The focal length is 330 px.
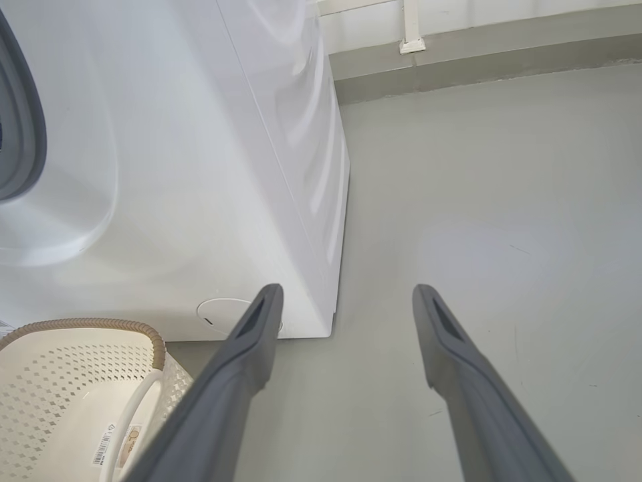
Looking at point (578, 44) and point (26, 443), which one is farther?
point (578, 44)

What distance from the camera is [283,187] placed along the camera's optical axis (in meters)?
0.31

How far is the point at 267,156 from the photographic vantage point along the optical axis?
0.27 m

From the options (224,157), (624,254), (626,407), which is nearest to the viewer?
(224,157)

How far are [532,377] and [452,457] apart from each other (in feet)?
0.43

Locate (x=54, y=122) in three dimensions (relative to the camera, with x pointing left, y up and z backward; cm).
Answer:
(20.2, 9.0, -25.1)

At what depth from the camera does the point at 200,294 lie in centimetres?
38.4

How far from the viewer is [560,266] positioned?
1.433 feet

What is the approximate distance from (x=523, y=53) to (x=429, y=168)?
437 mm

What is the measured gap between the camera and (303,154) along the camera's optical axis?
373 millimetres

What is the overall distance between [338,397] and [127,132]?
0.35m

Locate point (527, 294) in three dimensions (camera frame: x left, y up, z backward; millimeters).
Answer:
(-278, -72, -424)

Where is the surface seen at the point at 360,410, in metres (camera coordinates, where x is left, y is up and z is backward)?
(-0.048, -0.200, -0.385)

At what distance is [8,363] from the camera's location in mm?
427

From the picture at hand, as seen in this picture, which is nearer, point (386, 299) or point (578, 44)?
point (386, 299)

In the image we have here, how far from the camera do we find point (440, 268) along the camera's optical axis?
487 millimetres

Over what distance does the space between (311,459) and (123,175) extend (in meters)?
0.34

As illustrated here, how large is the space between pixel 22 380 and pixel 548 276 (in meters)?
0.73

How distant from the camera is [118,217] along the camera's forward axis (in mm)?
295

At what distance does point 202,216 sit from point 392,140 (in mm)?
572

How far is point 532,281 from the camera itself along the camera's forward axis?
1.426 feet

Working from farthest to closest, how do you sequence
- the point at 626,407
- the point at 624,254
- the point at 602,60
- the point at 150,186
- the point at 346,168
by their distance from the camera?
the point at 602,60
the point at 346,168
the point at 624,254
the point at 626,407
the point at 150,186

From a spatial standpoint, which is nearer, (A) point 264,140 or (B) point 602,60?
(A) point 264,140
